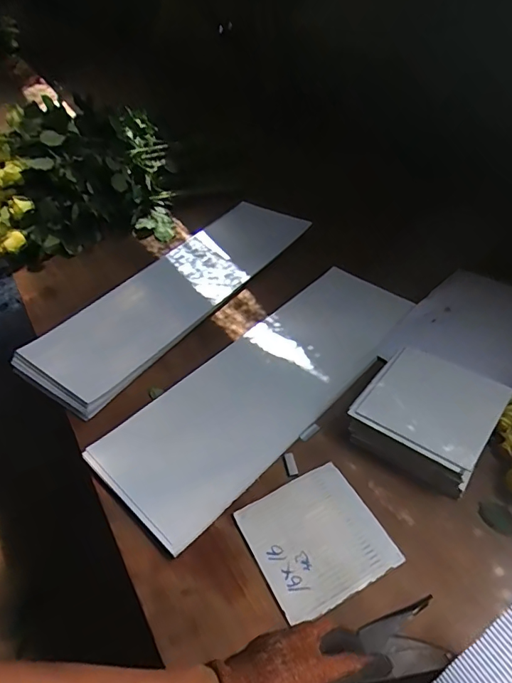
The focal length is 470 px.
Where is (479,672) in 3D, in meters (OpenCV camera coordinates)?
(0.160, 0.237, 0.336)

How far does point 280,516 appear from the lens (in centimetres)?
61.0

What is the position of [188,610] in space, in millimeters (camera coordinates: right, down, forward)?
(-78, 311, 540)

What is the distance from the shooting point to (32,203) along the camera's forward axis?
1.164 meters

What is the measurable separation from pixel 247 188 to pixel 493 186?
0.579m

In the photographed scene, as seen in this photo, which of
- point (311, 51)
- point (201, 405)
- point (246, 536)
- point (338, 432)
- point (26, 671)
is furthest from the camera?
point (311, 51)

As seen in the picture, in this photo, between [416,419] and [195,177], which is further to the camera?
[195,177]

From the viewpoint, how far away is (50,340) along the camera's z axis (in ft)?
2.879

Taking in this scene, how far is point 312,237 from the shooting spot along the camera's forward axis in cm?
109.1

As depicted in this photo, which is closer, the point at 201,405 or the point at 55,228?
the point at 201,405

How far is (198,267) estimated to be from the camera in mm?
1009

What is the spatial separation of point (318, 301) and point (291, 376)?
20.9cm

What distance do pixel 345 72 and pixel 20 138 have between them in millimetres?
872

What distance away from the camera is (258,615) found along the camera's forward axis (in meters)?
0.534

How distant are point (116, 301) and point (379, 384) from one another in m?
0.549

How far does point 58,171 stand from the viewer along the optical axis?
116.8 centimetres

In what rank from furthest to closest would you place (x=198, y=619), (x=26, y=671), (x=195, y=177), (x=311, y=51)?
(x=195, y=177) > (x=311, y=51) > (x=198, y=619) > (x=26, y=671)

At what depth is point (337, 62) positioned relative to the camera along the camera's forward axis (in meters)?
1.112

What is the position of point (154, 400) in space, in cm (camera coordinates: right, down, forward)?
(-16.4, 9.6, 75.6)

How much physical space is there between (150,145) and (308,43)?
488mm

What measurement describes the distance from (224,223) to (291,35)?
433mm

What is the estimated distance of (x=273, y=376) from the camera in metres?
0.777
